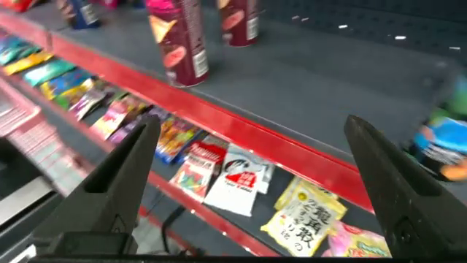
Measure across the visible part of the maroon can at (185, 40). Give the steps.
Actual size ≈ 5.9 cm
Endpoints: (158, 44), (202, 38)
Apparent size = √((202 − 158)² + (44 − 38)²) = 44 px
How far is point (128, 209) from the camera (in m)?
0.089
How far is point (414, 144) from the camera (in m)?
0.234
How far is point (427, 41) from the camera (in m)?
0.397
